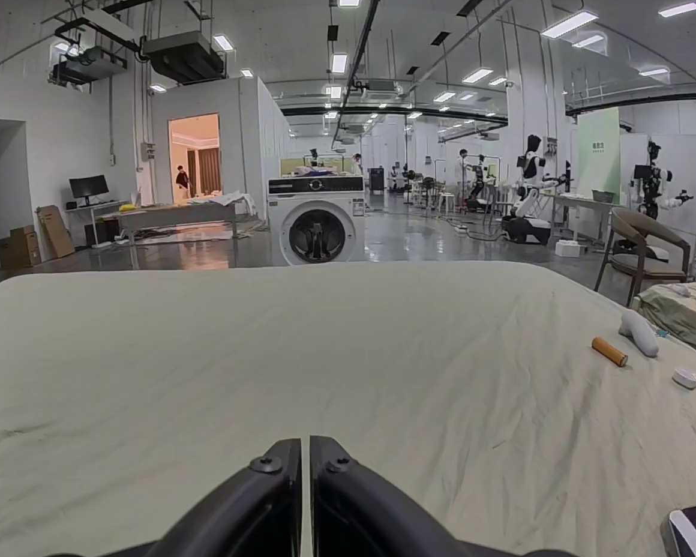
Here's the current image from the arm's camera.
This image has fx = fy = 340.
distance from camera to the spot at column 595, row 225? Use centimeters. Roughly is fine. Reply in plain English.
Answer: Measured from the camera, the spot at column 595, row 225 is 475 cm away.
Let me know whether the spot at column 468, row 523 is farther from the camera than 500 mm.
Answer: no
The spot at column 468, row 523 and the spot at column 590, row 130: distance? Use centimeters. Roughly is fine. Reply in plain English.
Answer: The distance of the spot at column 468, row 523 from the spot at column 590, row 130 is about 604 cm.
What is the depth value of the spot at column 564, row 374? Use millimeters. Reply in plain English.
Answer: From the viewpoint of this photo, the spot at column 564, row 374 is 418 mm away.
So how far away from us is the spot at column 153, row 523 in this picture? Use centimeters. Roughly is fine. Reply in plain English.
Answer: The spot at column 153, row 523 has a depth from the camera of 20 cm.
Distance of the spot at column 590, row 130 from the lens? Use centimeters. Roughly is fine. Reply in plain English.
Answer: The distance between the lens and the spot at column 590, row 130 is 422 cm.
